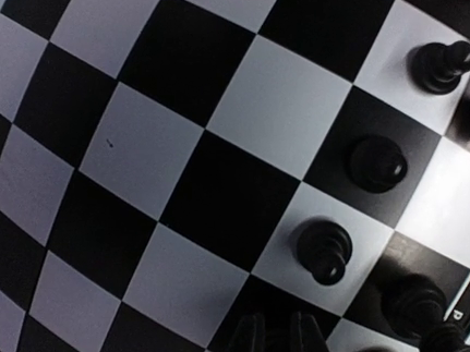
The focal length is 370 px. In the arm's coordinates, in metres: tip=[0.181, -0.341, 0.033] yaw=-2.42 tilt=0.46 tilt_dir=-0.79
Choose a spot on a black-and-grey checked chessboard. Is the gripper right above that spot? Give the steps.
Black-and-grey checked chessboard: pixel (164, 59)
Where the gripper would land: (278, 313)
Error right in the image ≈ -0.035 m
Error up in the image ≈ 0.077 m
Image right, in the arm's axes = (cos(yaw), sin(yaw)) = (cos(-2.42), sin(-2.42)) = (-0.751, -0.661)
Image up, in the arm's axes = (-sin(yaw), cos(yaw)) = (0.661, -0.751)
Move = error right × image right + error up × image up = -0.035 × (-0.751, -0.661) + 0.077 × (0.661, -0.751) = (0.077, -0.035) m
Target = tip + move = (0.181, -0.341) + (0.077, -0.035) = (0.258, -0.376) m
Length of the move = √(0.077² + (-0.035)²) = 0.085 m
Lined up (within 0.02 m)? 0.085 ≥ 0.02, so no
